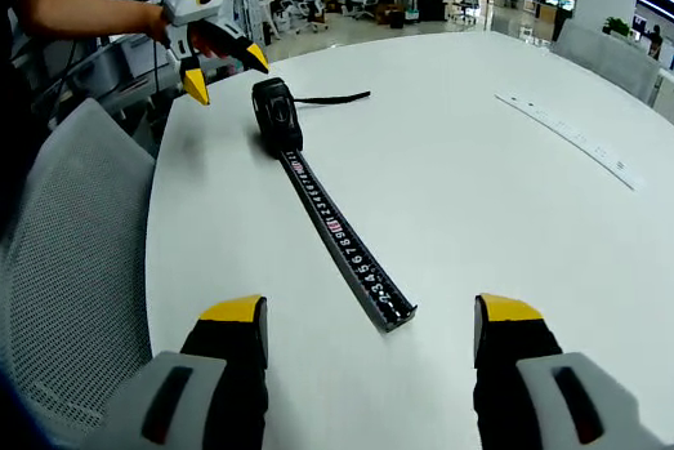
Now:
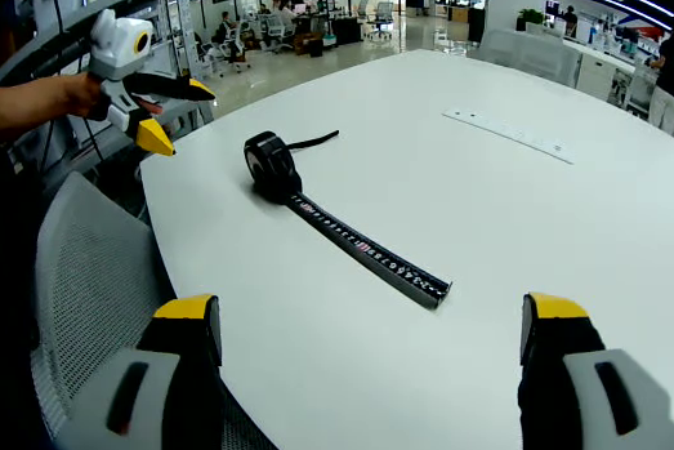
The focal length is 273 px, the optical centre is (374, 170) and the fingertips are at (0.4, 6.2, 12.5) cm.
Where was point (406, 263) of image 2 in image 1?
[374, 262]
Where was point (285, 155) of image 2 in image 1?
[286, 104]
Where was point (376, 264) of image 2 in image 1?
[338, 252]
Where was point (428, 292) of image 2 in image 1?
[384, 308]
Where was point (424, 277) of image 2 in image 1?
[387, 287]
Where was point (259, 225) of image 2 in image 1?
[247, 176]
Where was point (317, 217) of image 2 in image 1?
[302, 179]
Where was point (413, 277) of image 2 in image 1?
[373, 282]
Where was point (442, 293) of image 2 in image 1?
[401, 317]
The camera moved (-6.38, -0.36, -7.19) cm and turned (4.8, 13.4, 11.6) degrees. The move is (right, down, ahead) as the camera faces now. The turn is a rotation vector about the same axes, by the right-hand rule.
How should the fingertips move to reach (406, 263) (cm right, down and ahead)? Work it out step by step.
In image 1: (374, 262)
Lens distortion: small
Corrected for the turn = (374, 262) rotated by (-4.8, -13.4, -11.6) degrees = (331, 295)
Disparity in x = 331 - 406 = -75 px
Pixels from centre = 331 - 374 = -43 px
Depth = (focal length · move right - pixels from centre · move ahead) / disparity = (273 · (-6.38) - (-43) · (-7.19)) / (-75) = (-1741.74 - 309.17) / (-75) = -2050.91 / (-75) = 27.3 cm
Right of the camera ≈ 3.4 cm
Down from the camera ≈ 9.8 cm
From the fingertips = (right, down, depth) - fingertips = (3.4, 9.8, 27.3) - (0.4, 6.2, 12.5) = (3.0, 3.6, 14.8) cm
Is that point where the fingertips would close? no
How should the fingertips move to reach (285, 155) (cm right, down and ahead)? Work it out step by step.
In image 1: (286, 104)
Lens distortion: small
Corrected for the turn = (286, 104) rotated by (-4.8, -13.4, -11.6) degrees = (200, 149)
Disparity in x = 200 - 285 = -85 px
Pixels from centre = 200 - 374 = -174 px
Depth = (focal length · move right - pixels from centre · move ahead) / disparity = (273 · (-6.38) - (-174) · (-7.19)) / (-85) = (-1741.74 - 1251.06) / (-85) = -2992.8 / (-85) = 35.2 cm
Right of the camera ≈ -11.9 cm
Down from the camera ≈ -2.0 cm
From the fingertips = (right, down, depth) - fingertips = (-11.9, -2.0, 35.2) - (0.4, 6.2, 12.5) = (-12.3, -8.2, 22.7) cm
Is that point where the fingertips would close? no
